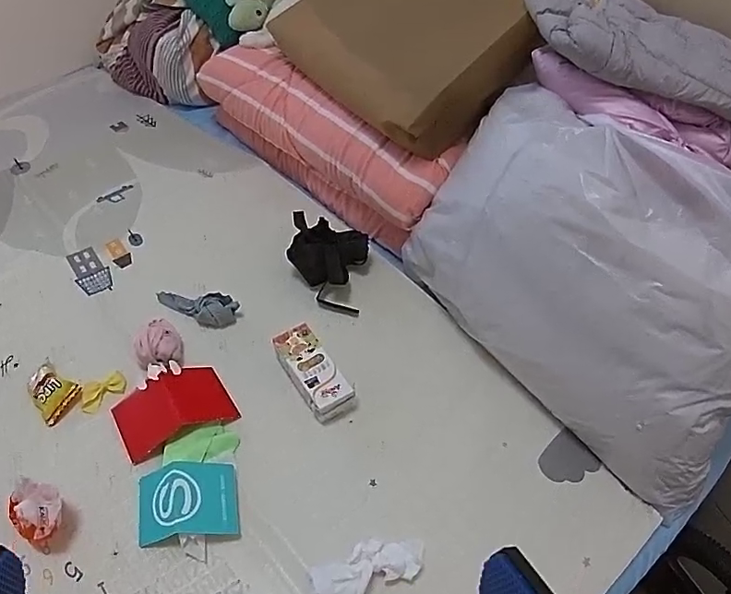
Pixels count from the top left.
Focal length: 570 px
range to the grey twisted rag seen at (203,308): 75.6 centimetres
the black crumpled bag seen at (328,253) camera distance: 79.4 centimetres
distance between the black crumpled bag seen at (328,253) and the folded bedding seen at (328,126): 22.0 centimetres
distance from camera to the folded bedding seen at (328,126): 86.8 centimetres
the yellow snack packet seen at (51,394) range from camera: 64.0 centimetres
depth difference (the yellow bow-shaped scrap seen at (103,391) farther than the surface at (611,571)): 10.5 centimetres
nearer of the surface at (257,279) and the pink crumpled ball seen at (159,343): the pink crumpled ball seen at (159,343)
